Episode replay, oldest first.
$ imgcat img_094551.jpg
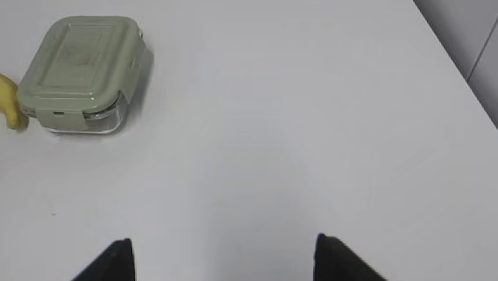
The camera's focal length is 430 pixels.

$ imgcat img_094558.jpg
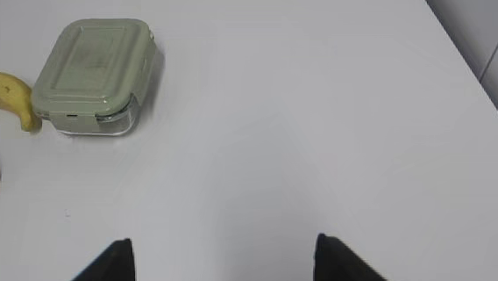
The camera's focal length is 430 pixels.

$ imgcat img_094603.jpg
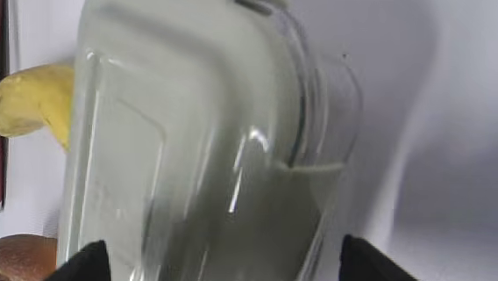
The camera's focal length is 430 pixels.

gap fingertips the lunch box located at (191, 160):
3 centimetres.
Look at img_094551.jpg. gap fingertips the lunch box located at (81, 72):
35 centimetres.
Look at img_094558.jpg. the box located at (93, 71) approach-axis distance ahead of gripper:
33 centimetres.
